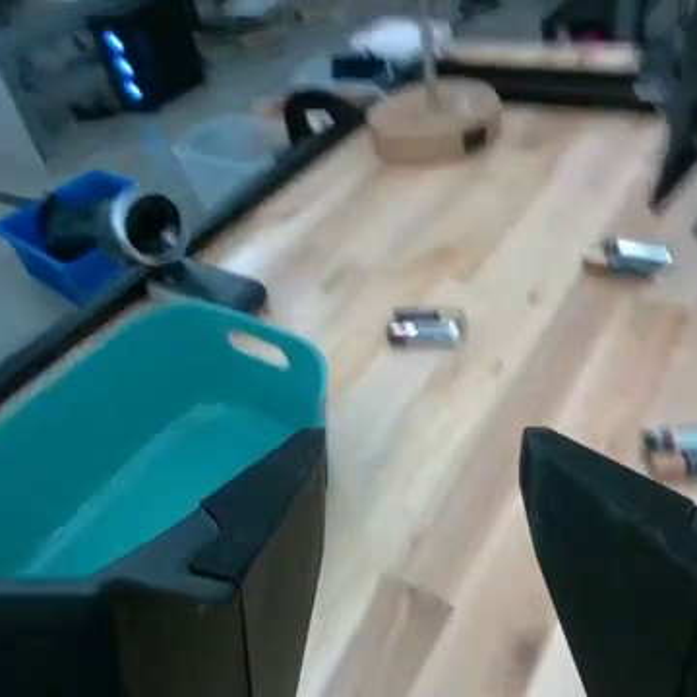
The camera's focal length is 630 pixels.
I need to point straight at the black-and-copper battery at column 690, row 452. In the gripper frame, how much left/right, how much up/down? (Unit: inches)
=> right by 6.4, down by 4.1
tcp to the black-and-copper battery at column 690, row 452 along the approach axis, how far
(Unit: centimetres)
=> 19.6
